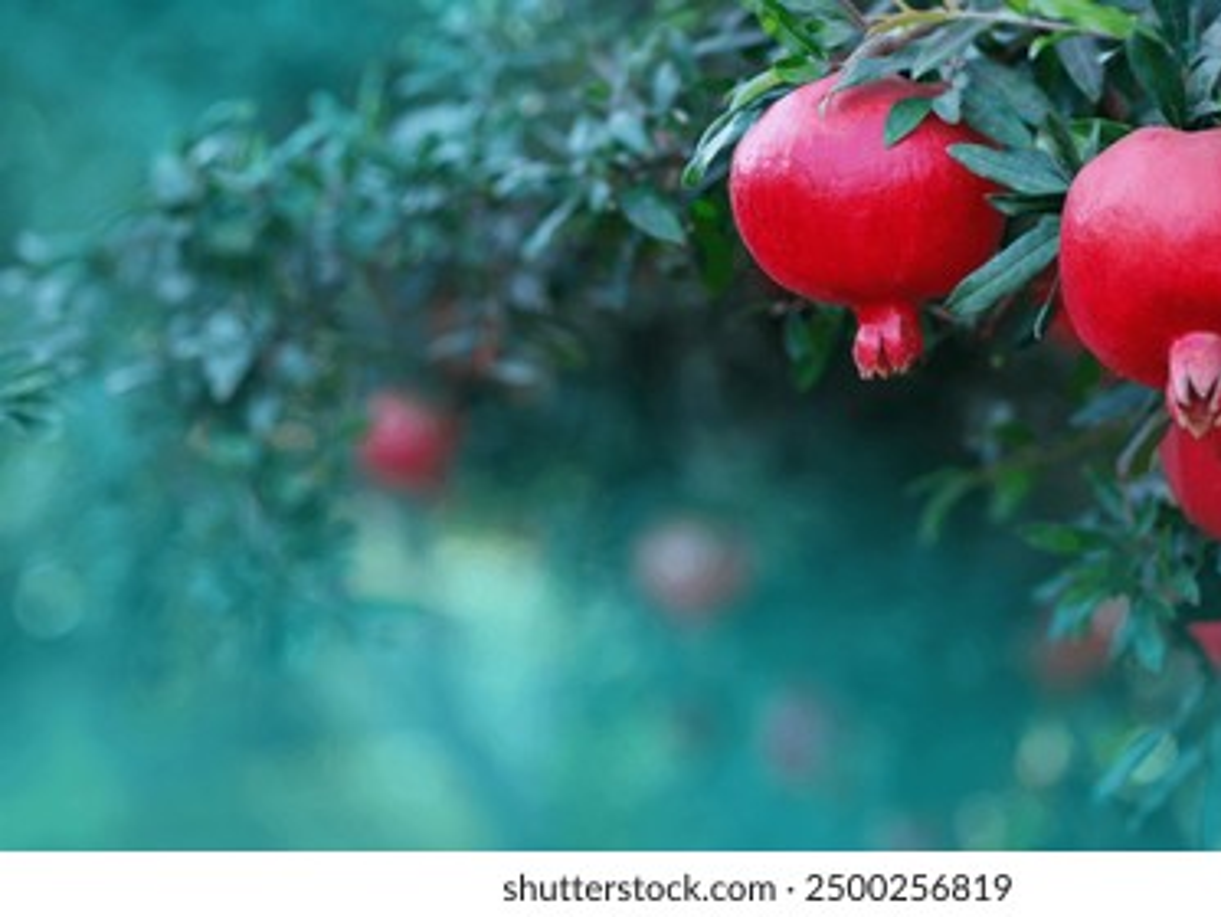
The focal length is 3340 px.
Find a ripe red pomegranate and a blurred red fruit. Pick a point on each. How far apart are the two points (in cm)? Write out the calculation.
Ripe red pomegranate: pixel (1199, 263), depth ≈ 101.0 cm
Blurred red fruit: pixel (692, 568), depth ≈ 236.2 cm
Gap in the image plane ≈ 22.6 cm
Depth gap = 236.2 - 101.0 = 135.2 cm
Straight-line distance = √(gap in the image plane² + depth gap²) = √(22.6² + 135.2²) = 137.1 cm
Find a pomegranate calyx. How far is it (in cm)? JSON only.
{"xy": [1202, 381], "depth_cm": 101.5}
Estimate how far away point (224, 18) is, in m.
2.312
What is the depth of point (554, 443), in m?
2.242
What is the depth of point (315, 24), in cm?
233.0
